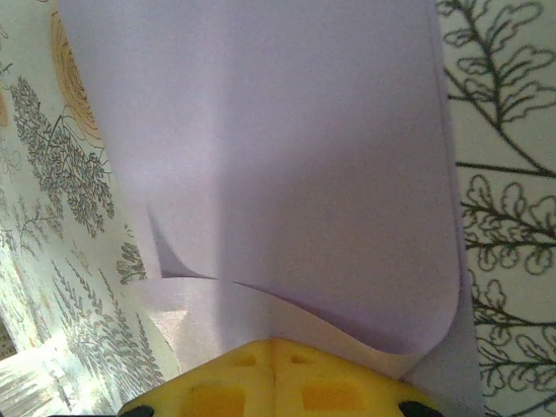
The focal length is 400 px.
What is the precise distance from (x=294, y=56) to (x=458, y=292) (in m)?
0.043

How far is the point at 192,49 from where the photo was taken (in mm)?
78

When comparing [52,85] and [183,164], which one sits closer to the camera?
[183,164]

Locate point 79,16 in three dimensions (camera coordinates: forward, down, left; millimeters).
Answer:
(103, -51, 53)

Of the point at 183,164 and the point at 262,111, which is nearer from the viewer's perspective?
the point at 262,111

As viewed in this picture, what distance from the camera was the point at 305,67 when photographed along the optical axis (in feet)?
0.202

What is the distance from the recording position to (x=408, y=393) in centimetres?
6.6

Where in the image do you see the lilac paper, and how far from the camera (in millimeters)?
(280, 148), 71 millimeters

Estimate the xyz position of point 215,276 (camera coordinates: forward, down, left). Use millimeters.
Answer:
(102, 18, 16)

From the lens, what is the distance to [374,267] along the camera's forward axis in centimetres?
6.6

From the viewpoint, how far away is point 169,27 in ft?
0.263

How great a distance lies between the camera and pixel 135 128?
0.103 meters

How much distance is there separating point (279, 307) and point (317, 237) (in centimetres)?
2.3

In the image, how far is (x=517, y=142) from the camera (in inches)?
1.79

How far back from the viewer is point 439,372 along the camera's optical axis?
6.4 centimetres

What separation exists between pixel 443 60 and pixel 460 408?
53mm

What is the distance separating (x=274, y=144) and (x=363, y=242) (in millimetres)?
23

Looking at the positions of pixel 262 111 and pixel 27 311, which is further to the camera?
pixel 27 311
